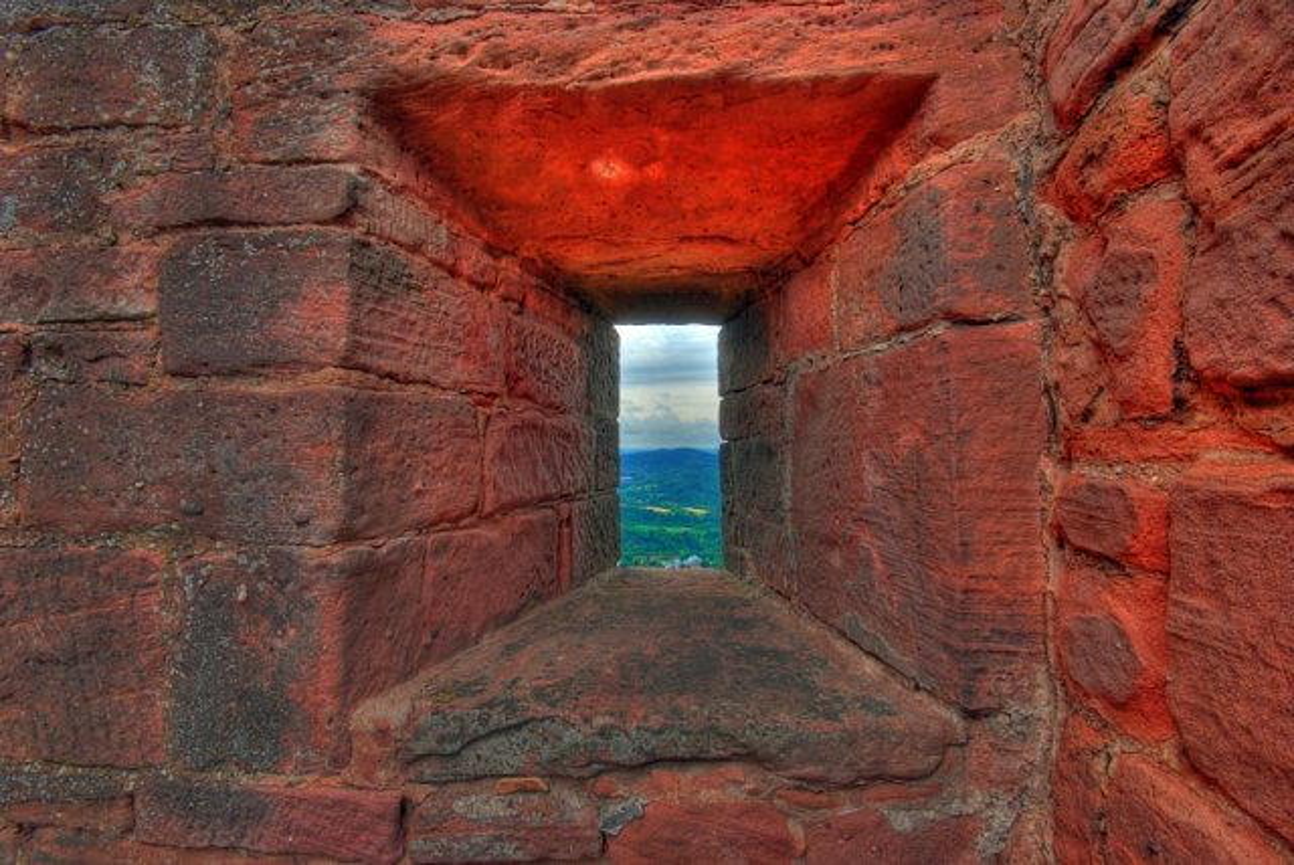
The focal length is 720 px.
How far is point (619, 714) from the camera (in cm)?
106.9
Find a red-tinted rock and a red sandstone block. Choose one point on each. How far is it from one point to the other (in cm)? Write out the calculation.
Red-tinted rock: at (654, 692), depth ≈ 112.5 cm
Red sandstone block: at (247, 461), depth ≈ 103.7 cm
Gap across the image ≈ 69.2 cm
Depth gap = 112.5 - 103.7 = 8.8 cm
Distance = √(gap across the image² + depth gap²) = √(69.2² + 8.8²) = 69.8 cm
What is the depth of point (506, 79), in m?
1.06
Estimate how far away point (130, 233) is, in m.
1.07
